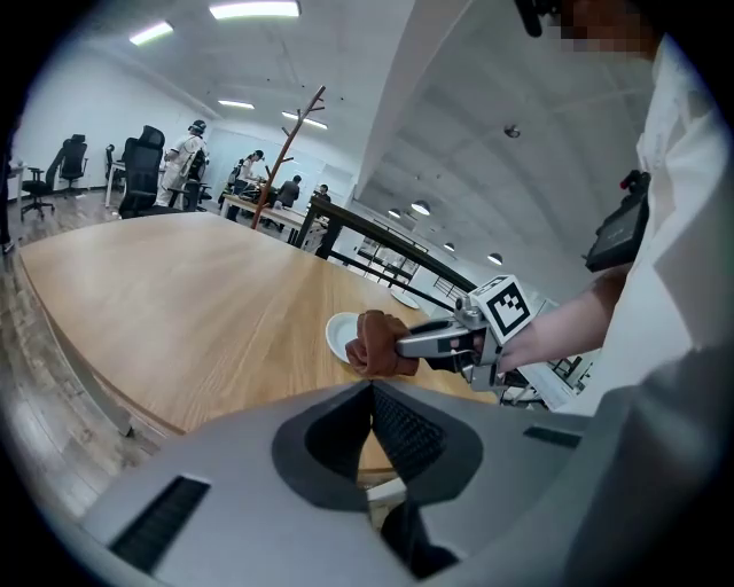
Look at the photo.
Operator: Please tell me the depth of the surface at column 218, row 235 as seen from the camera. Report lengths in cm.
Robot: That's 46.7 centimeters.
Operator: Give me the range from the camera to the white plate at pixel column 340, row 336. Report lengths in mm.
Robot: 332 millimeters.
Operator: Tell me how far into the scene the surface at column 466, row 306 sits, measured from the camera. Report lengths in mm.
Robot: 237 millimeters from the camera.
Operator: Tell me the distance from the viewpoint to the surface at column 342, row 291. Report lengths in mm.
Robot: The surface at column 342, row 291 sits about 558 millimeters away.
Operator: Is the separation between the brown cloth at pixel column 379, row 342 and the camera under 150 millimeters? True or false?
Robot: false
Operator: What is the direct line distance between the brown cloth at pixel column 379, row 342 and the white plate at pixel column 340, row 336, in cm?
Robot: It's about 14.9 centimeters.
